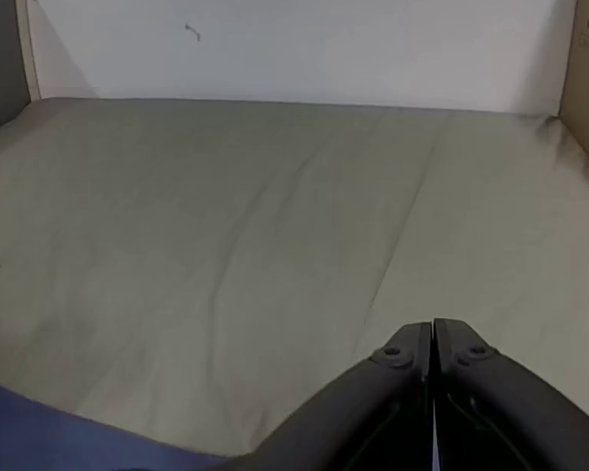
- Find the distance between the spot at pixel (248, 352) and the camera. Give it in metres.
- Roughly 0.431 m from the viewpoint.
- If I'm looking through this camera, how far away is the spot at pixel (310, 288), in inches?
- Approximately 19.6 in.
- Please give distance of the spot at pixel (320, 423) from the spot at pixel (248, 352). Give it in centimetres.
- About 36.8 cm.
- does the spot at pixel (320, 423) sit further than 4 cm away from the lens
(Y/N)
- Y
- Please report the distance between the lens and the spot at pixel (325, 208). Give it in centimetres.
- It's about 62.7 cm away.
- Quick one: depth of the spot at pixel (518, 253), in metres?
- Estimated at 0.499 m.
